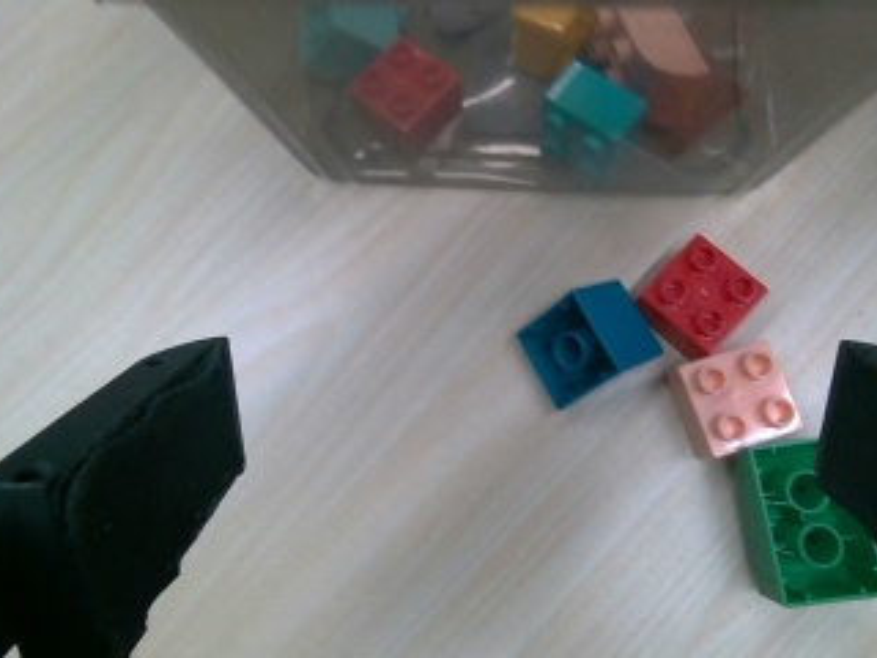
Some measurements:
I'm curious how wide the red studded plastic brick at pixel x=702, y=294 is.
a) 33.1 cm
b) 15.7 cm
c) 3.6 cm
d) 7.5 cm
c) 3.6 cm
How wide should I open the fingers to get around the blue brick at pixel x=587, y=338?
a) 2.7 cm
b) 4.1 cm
b) 4.1 cm
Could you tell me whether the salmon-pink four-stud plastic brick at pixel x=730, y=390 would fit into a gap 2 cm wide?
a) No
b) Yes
a) No
